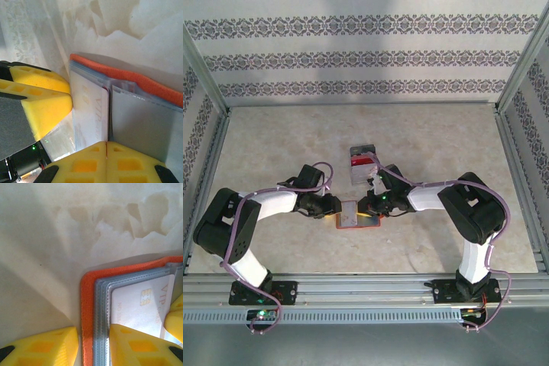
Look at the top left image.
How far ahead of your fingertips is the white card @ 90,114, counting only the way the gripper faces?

1.8 cm

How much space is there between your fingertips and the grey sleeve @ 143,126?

3.5 cm

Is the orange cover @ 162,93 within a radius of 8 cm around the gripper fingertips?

yes

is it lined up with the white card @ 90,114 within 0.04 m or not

yes

